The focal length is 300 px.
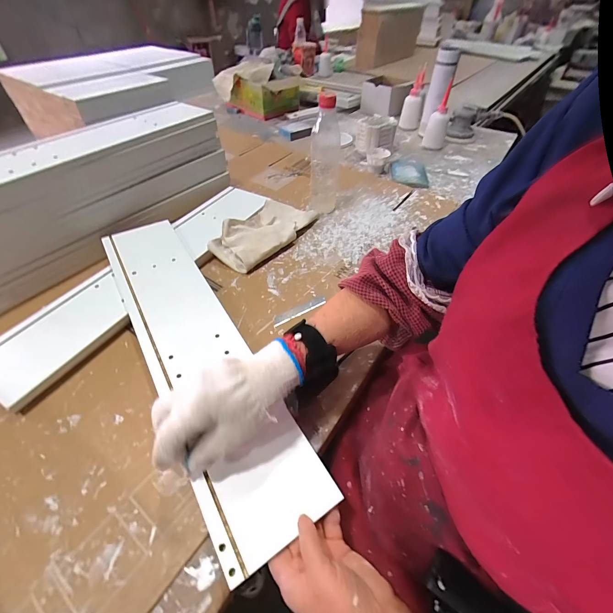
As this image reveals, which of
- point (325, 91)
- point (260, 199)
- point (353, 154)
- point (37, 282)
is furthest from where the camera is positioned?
point (325, 91)

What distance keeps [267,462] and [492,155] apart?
1011mm

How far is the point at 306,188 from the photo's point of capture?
0.770m

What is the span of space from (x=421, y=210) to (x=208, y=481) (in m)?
0.661

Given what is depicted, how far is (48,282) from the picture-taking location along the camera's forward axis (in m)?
0.515

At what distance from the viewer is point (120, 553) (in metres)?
0.288

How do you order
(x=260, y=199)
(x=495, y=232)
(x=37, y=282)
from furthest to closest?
(x=260, y=199), (x=37, y=282), (x=495, y=232)

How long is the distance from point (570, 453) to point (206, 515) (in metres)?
0.293

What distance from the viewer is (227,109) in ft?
3.821

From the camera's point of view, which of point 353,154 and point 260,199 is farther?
point 353,154

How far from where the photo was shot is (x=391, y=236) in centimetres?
62.9

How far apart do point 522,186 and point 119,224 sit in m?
0.618

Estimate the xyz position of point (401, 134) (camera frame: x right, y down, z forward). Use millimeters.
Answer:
(316, -575, 1016)

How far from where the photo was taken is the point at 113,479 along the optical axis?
329mm

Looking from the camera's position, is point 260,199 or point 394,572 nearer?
point 394,572

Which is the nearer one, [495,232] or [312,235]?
[495,232]

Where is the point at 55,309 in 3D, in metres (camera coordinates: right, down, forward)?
(-0.379, 0.005, 0.458)

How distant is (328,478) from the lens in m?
0.310

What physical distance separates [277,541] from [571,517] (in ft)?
0.781

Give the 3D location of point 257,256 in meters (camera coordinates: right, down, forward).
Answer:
(-0.089, -0.090, 0.548)

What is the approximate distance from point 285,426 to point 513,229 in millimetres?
281

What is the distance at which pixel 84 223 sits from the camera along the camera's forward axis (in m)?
0.525

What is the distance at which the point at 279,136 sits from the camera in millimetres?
1020
